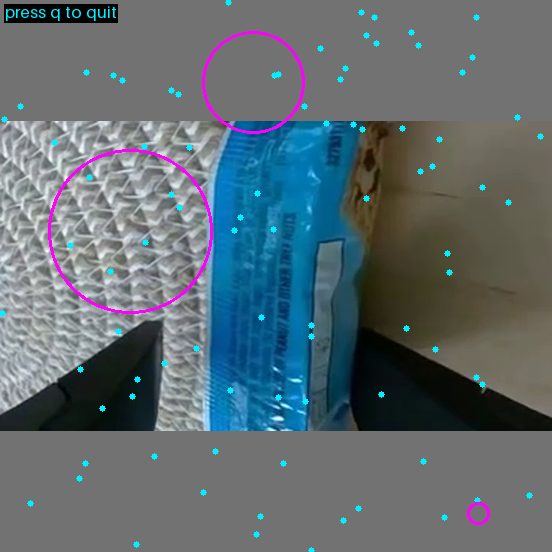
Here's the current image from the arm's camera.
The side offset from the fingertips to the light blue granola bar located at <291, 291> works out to 0.2 centimeters to the right.
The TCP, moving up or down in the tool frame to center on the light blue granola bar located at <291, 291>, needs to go 2.3 centimeters up.
